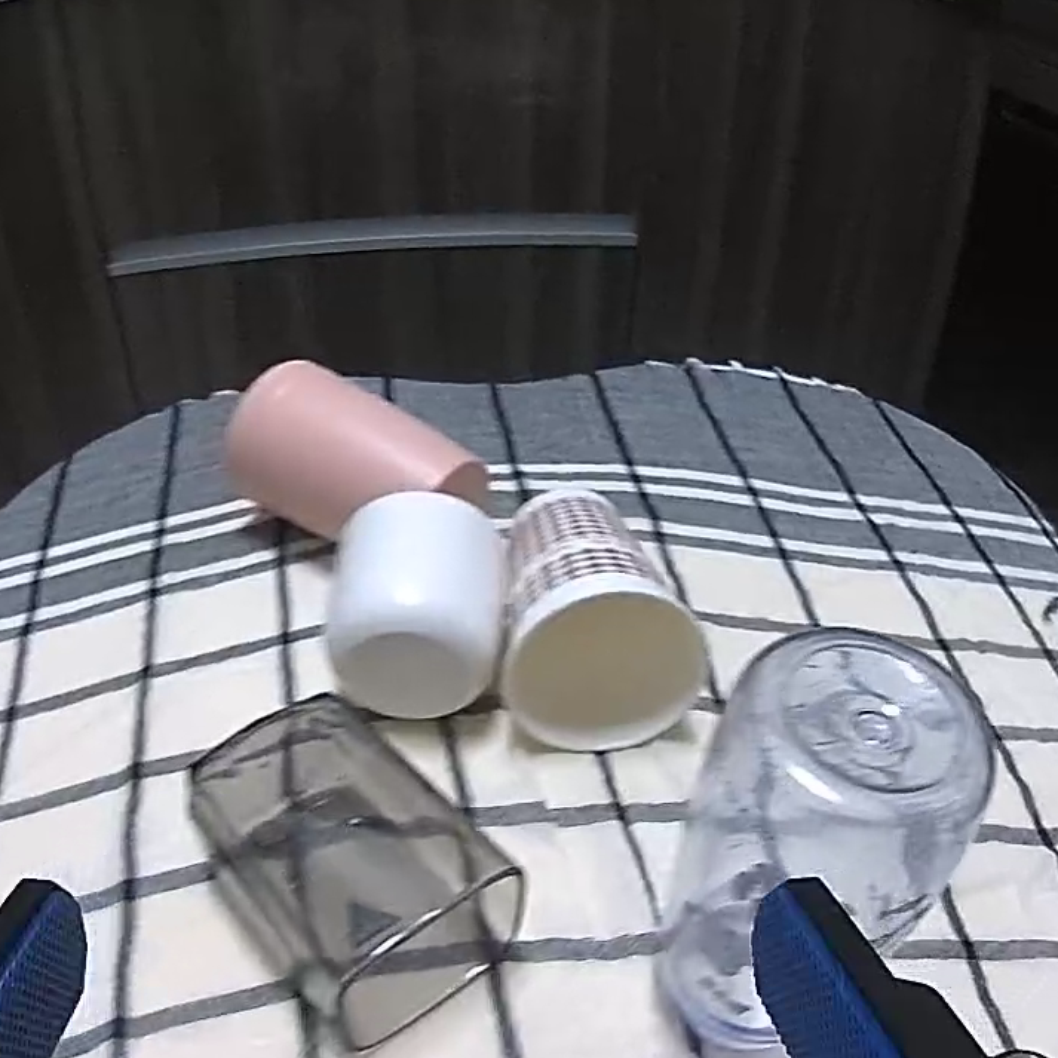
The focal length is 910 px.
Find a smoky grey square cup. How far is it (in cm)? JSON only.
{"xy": [356, 873], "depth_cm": 23.9}
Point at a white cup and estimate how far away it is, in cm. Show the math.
Pixel: (413, 607)
Edges: (403, 718), (431, 493)
Size in the image = sqrt((431 - 403)**2 + (718 - 493)**2) = 227 px
Real size ~ 8.5 cm
Distance from the camera = focal length * real size / size in the image = 910 * 8.5 / 227 = 34.1 cm
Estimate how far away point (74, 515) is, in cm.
45.9
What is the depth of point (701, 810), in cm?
20.3
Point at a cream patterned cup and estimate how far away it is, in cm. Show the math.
Pixel: (601, 635)
Edges: (507, 615), (699, 626)
Size in the image = sqrt((699 - 507)**2 + (626 - 615)**2) = 192 px
Real size ~ 6.7 cm
Distance from the camera = focal length * real size / size in the image = 910 * 6.7 / 192 = 31.8 cm
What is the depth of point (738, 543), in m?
0.420
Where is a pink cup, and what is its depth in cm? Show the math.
Pixel: (347, 451)
Edges: (319, 539), (388, 401)
Size in the image = sqrt((388 - 319)**2 + (539 - 401)**2) = 154 px
Real size ~ 6.9 cm
Distance from the camera = focal length * real size / size in the image = 910 * 6.9 / 154 = 40.8 cm
